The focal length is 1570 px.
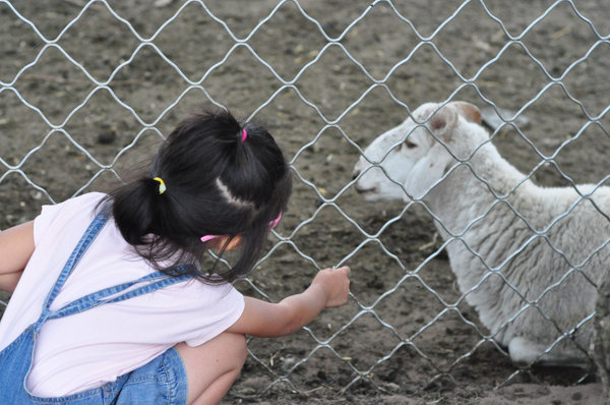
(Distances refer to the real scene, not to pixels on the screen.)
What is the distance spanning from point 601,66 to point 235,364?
22.3 feet

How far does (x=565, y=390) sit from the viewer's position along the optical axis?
515 centimetres

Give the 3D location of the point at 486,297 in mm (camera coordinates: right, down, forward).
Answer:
(726, 380, 6297)

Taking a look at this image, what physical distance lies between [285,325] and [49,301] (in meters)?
0.73

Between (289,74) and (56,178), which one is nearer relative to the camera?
(56,178)

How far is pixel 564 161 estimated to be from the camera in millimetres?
8258

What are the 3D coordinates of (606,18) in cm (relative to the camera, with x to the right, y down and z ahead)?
(215, -131, 1124)

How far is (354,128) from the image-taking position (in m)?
8.58

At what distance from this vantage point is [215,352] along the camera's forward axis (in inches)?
150

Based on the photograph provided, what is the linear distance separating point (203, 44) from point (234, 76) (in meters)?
0.76

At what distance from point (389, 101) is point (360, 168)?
106 inches

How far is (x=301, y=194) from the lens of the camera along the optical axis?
7465 mm

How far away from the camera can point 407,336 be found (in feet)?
19.6

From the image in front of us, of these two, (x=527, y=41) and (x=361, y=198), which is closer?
(x=361, y=198)

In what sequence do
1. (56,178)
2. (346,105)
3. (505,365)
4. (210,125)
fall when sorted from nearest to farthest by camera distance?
(210,125) → (505,365) → (56,178) → (346,105)

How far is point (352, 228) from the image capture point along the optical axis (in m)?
7.23

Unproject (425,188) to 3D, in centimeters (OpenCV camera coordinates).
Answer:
(50, -6, 650)

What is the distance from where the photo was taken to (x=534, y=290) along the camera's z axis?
6090mm

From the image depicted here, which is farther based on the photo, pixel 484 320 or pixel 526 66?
pixel 526 66

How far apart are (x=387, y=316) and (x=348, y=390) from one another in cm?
101

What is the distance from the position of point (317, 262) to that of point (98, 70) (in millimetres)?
3014

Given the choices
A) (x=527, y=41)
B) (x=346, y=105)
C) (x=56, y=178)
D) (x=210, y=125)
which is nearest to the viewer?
(x=210, y=125)

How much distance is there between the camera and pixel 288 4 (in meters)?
11.0
